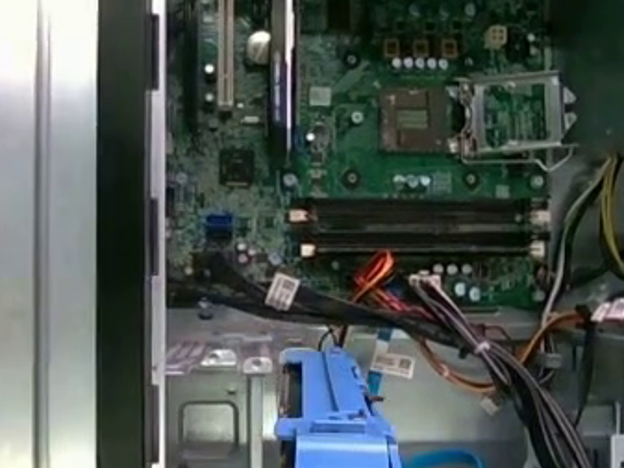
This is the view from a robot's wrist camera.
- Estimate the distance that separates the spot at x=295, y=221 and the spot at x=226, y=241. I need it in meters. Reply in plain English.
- About 0.044 metres, straight-line.
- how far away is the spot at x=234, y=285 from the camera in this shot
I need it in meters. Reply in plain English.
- Close to 0.401 metres.
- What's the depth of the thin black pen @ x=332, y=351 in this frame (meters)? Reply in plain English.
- This photo doesn't show any thin black pen.
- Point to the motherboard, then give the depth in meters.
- x=369, y=82, 0.463 metres
